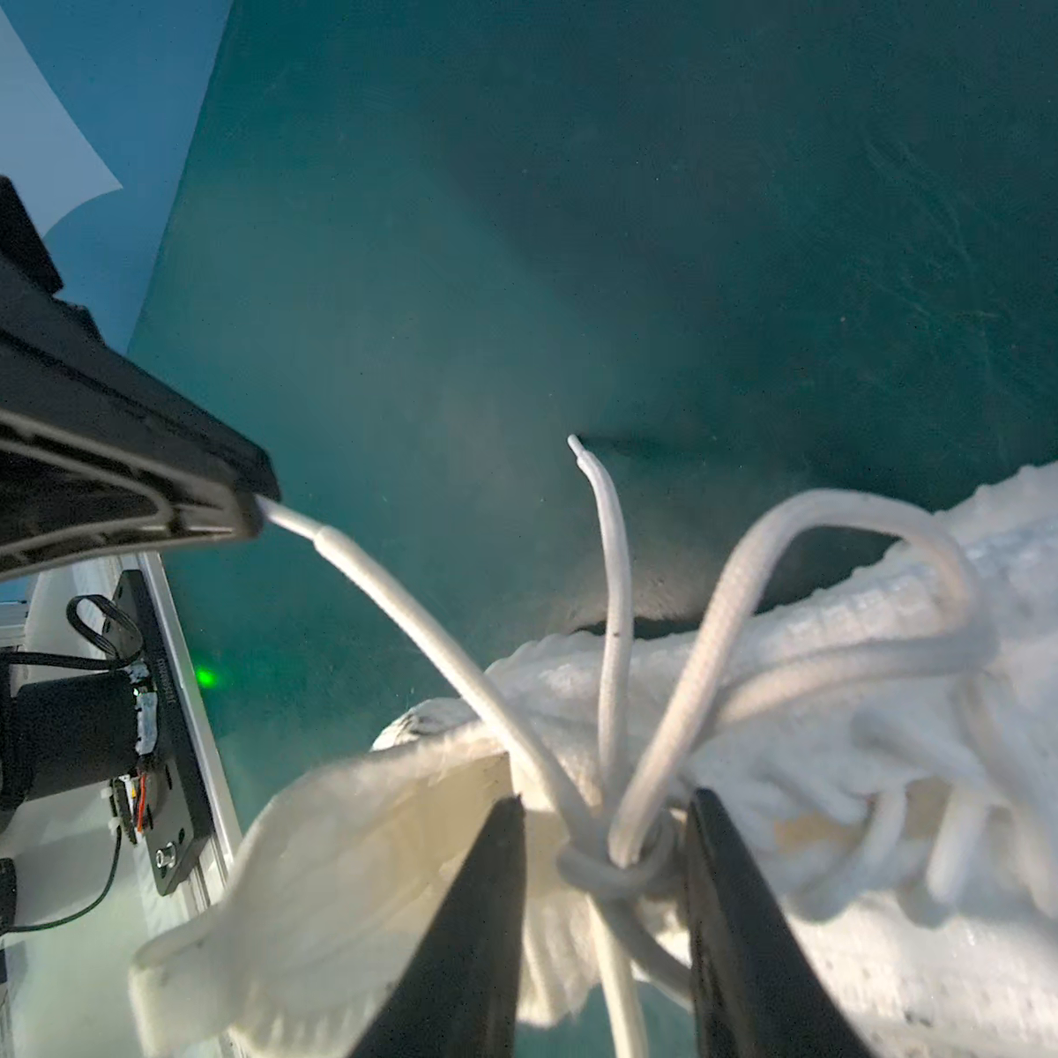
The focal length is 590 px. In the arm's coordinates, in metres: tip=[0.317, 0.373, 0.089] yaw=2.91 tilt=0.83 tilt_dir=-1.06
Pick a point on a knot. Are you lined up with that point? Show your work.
Knot: at (592, 872)
Spot straight below the gripper: (590, 824)
Error right in the picture ≈ 0.003 m
Error up in the picture ≈ -0.004 m
Picture right, in the arm's axes = (cos(yaw), sin(yaw)) = (cos(2.91), sin(2.91)) = (-0.973, 0.230)
Picture up, in the arm's axes = (-sin(yaw), cos(yaw)) = (-0.230, -0.973)
Move = error right × picture right + error up × picture up = 0.003 × (-0.973, 0.230) + (-0.004) × (-0.230, -0.973) = (-0.002, 0.005) m
Goal = tip + move = (0.317, 0.373) + (-0.002, 0.005) = (0.315, 0.378) m
Distance to move = √((-0.002)² + 0.005²) = 0.005 m
Lined up (within 0.02 m)? 0.005 < 0.02, so yes
